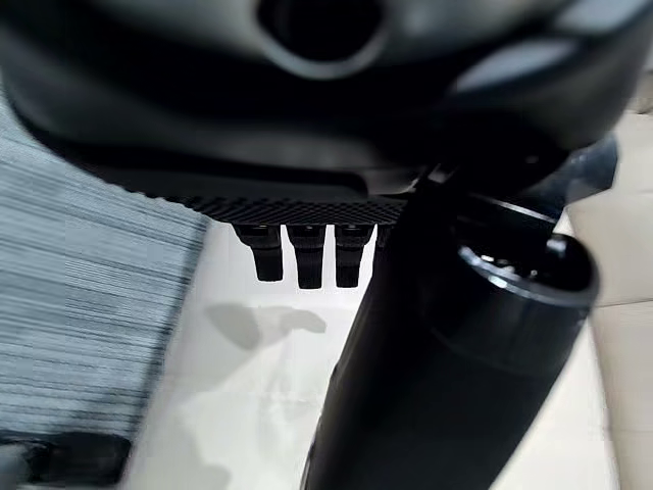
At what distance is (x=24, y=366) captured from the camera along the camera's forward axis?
0.539 metres

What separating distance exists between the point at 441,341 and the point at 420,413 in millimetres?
20

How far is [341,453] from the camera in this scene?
3.36 inches

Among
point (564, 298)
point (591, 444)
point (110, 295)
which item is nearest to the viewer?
point (564, 298)

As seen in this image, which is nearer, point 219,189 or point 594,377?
point 219,189

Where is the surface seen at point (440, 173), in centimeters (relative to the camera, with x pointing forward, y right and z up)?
(6.4, 2.1, 1.7)

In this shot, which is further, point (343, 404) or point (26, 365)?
point (26, 365)

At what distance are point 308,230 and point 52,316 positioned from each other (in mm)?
703

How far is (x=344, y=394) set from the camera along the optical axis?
0.085 meters

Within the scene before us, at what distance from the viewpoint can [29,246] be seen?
0.583m

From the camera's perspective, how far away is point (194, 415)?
233 mm

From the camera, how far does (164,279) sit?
678 mm

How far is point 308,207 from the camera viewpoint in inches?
3.30

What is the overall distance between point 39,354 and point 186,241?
326 mm

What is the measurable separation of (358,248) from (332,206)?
62mm

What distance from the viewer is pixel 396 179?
0.064 meters

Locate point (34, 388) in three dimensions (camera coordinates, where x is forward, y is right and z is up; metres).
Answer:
(0.538, -0.544, -0.233)

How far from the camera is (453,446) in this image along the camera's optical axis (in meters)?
0.070

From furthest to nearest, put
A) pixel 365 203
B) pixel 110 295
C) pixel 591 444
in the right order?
pixel 110 295
pixel 591 444
pixel 365 203

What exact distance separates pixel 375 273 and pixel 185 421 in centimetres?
23.3

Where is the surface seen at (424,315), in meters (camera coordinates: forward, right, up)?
(0.064, 0.017, -0.012)

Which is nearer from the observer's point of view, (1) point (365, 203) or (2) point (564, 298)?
(2) point (564, 298)

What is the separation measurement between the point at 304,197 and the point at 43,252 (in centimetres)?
76.9
